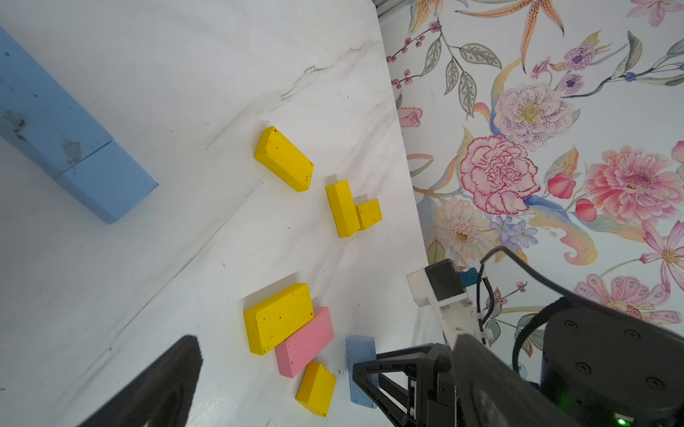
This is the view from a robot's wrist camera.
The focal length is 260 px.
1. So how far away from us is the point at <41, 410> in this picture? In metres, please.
0.112
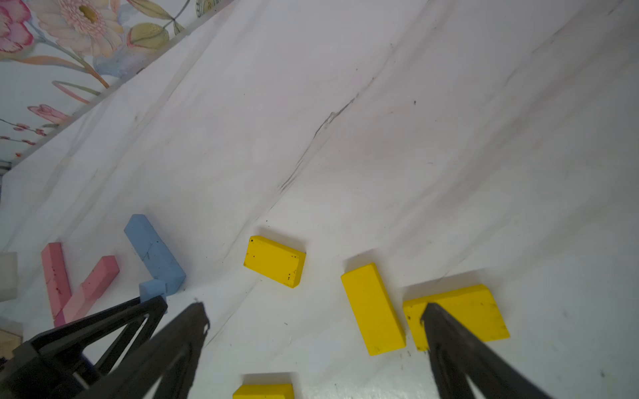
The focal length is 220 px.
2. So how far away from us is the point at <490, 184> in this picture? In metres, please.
0.176
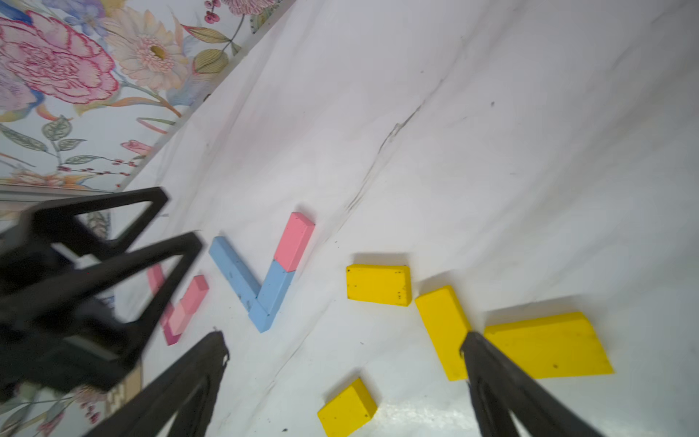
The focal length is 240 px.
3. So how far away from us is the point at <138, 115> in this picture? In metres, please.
0.493
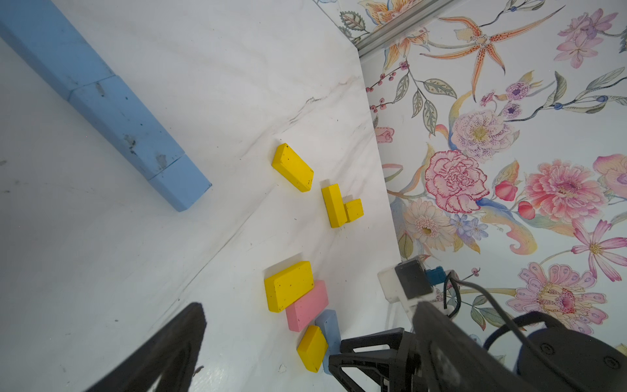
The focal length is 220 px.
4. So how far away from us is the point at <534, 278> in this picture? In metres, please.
0.490
